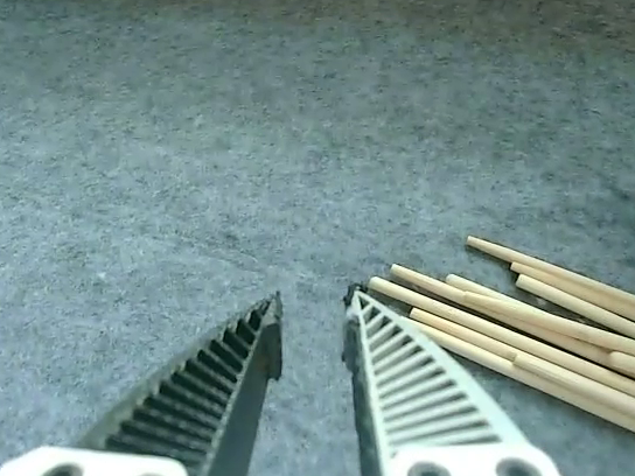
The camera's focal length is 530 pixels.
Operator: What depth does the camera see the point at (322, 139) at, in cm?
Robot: 28.6 centimetres
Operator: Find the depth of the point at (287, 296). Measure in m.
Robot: 0.224 metres
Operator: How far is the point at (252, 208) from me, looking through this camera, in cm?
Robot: 25.6 centimetres
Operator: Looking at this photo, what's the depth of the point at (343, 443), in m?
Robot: 0.187 metres
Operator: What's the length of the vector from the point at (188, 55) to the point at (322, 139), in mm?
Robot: 126 millimetres
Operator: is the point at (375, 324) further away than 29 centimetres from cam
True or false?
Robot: false
